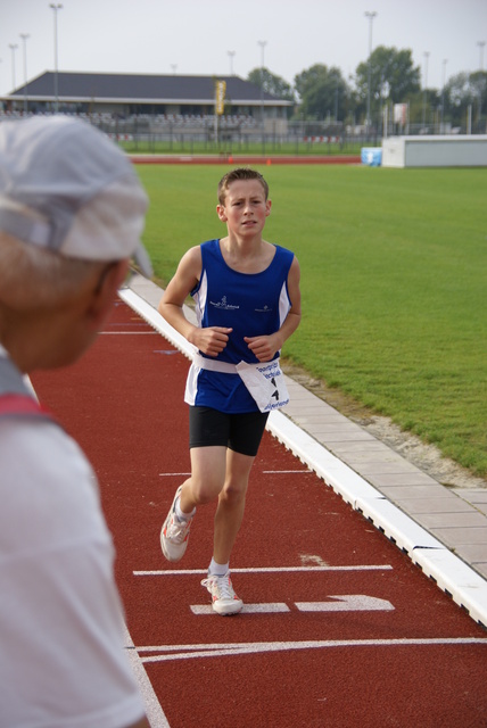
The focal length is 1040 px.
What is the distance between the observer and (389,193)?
36.1 meters

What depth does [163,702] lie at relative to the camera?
4191mm

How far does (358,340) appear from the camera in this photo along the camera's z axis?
1220 centimetres

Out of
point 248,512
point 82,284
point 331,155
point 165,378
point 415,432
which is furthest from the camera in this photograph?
point 331,155

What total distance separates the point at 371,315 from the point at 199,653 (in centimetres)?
969

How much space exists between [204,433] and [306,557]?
1228 mm

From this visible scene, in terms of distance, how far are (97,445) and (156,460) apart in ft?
1.96

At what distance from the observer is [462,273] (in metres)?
18.0

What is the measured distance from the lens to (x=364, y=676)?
445 cm

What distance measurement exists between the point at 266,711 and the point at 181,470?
132 inches

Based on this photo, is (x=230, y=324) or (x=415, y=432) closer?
(x=230, y=324)

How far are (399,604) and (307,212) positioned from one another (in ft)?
80.7

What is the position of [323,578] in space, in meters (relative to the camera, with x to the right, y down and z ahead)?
(0.42, 1.14, 5.53)

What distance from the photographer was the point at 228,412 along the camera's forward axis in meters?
4.99

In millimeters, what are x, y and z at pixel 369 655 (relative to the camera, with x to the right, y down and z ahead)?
(562, 1304, 4668)

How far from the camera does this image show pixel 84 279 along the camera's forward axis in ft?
4.61

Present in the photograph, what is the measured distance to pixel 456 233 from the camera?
24.1 metres

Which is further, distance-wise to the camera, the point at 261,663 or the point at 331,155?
the point at 331,155

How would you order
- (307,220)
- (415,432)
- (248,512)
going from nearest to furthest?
(248,512) → (415,432) → (307,220)

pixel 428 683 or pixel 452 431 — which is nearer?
pixel 428 683

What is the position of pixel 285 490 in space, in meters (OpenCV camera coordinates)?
(0.28, 0.84, 6.95)

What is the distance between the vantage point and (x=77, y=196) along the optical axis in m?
1.34

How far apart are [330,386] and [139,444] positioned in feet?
8.28
